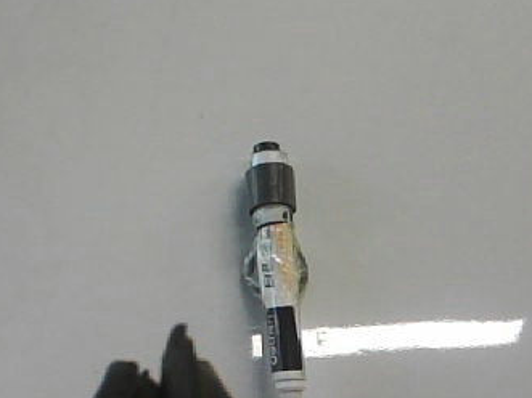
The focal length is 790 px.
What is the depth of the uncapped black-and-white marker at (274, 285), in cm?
37.1
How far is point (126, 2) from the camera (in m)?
0.41
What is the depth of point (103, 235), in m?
0.39
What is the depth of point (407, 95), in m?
0.40
